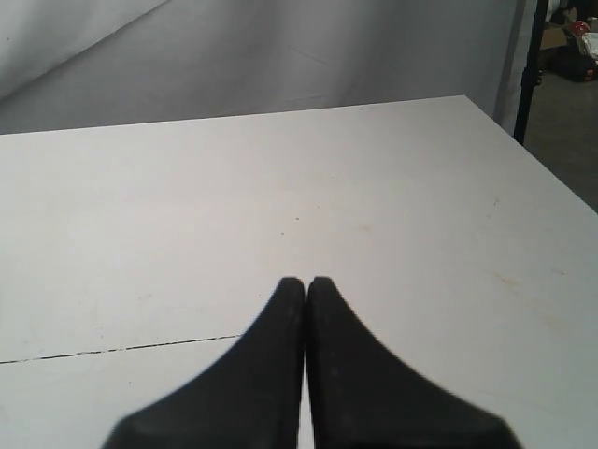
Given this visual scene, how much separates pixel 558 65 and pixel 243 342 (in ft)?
10.71

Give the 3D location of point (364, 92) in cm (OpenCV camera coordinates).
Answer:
(14.5, -24.4, 99.8)

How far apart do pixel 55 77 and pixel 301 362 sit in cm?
97.7

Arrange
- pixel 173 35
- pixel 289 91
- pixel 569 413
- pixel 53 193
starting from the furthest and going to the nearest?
1. pixel 289 91
2. pixel 173 35
3. pixel 53 193
4. pixel 569 413

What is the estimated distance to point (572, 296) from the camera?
1.164ft

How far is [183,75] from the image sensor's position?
939 millimetres

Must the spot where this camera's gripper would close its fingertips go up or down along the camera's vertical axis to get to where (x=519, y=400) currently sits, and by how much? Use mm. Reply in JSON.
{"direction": "down", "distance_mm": 87}

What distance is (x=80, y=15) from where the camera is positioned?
33.40 inches

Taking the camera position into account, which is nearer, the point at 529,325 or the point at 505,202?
the point at 529,325

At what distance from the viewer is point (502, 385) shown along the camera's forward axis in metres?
0.29

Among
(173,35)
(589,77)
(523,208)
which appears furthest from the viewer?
(589,77)

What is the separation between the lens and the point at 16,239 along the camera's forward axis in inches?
17.70

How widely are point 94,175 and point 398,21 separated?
0.68m

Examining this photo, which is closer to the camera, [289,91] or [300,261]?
[300,261]

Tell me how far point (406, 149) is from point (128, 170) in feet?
1.11

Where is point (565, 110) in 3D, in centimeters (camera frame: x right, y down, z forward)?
(134.0, -47.2, 232.8)

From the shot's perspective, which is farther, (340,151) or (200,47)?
(200,47)

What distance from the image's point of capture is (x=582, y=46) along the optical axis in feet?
9.21

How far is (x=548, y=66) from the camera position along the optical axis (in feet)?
9.41

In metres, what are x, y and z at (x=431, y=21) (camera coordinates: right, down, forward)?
(0.270, -0.372, 0.942)

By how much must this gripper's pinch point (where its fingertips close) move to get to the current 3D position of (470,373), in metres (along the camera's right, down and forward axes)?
(0.111, 0.076, 0.183)

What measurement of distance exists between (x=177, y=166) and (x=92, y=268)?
0.18m

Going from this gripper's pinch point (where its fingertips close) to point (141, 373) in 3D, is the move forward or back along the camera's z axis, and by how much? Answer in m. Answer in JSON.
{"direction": "forward", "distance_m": 0.195}

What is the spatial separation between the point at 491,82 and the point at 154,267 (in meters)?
0.89

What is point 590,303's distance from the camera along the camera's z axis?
1.144ft

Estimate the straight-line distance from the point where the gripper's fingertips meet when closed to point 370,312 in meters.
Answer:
0.24

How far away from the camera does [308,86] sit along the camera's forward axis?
3.220ft
